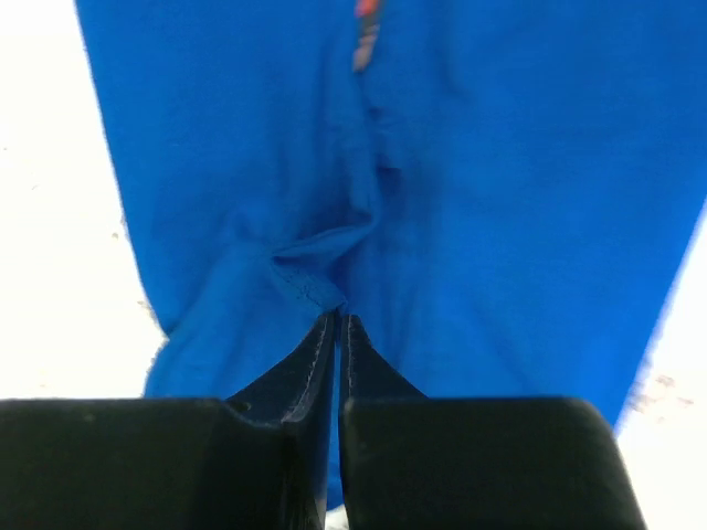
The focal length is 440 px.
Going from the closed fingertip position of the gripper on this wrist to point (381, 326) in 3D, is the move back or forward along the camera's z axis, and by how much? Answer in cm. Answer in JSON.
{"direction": "forward", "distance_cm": 6.0}

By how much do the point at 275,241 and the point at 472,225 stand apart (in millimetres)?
84

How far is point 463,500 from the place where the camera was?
3.0cm

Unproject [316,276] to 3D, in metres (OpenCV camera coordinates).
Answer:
(-0.018, 0.004, 0.191)

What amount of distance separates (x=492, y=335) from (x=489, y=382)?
0.029 metres

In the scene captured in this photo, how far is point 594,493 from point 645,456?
0.282 meters

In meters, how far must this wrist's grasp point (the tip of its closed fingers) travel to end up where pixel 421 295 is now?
0.064

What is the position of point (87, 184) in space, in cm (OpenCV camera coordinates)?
(-12.0, -3.7, 19.1)

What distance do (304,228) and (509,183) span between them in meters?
0.087

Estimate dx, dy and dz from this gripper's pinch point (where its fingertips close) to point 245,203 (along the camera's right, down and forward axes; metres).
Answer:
(-0.040, -0.046, 0.032)

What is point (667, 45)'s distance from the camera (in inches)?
5.78

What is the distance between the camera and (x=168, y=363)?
216 mm

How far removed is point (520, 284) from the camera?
0.641 feet

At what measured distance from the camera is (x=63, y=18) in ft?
0.524

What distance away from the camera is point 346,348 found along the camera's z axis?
0.111m

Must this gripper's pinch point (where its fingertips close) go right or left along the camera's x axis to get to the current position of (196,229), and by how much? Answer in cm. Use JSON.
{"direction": "left", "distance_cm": 6.3}

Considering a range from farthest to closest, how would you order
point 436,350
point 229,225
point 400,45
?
point 436,350 → point 229,225 → point 400,45

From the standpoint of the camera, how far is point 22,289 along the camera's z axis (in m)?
0.222

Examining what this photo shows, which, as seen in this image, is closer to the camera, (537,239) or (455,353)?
(537,239)

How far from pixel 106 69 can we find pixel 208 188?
0.054 meters

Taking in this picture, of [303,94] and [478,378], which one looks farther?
[478,378]

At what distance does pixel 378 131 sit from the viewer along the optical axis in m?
0.169

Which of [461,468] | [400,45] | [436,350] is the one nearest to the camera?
[461,468]

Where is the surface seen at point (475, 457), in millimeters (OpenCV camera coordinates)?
(9, 14, 32)

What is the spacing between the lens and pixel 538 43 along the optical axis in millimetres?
150

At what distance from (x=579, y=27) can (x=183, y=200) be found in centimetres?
16.0

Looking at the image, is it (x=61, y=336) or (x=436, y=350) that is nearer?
(x=436, y=350)
